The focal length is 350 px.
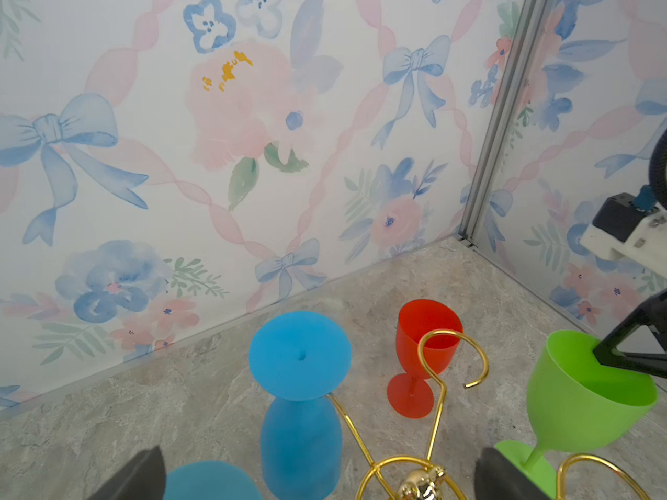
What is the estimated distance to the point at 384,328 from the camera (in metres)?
0.662

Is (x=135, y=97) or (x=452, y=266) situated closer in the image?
(x=135, y=97)

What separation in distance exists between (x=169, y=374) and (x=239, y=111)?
0.414 m

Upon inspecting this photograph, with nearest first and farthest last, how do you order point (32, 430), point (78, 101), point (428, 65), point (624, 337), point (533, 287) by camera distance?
point (624, 337), point (78, 101), point (32, 430), point (428, 65), point (533, 287)

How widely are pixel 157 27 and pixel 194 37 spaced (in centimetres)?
4.3

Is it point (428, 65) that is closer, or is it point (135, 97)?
point (135, 97)

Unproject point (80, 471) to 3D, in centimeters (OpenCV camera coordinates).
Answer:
(-34.9, 28.6, 45.9)

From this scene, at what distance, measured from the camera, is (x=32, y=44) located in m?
0.369

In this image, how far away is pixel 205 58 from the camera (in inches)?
18.11

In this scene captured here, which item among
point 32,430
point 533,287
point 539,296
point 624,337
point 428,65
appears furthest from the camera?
point 533,287

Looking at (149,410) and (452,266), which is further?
(452,266)

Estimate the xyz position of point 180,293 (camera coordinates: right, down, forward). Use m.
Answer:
(-0.271, 0.073, 0.607)

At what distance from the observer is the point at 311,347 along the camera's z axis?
0.852 feet

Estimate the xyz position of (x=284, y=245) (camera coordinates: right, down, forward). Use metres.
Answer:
(-0.095, -0.006, 0.674)

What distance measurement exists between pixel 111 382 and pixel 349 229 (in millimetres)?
502

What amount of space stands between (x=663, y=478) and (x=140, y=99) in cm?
83.6

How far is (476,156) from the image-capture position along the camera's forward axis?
0.827m

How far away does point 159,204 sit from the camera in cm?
51.7

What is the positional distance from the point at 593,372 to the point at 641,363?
0.162 feet

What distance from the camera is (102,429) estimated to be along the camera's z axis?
503 mm

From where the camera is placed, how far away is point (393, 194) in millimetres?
755

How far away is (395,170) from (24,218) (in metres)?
0.606

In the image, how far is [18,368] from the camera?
0.521 m
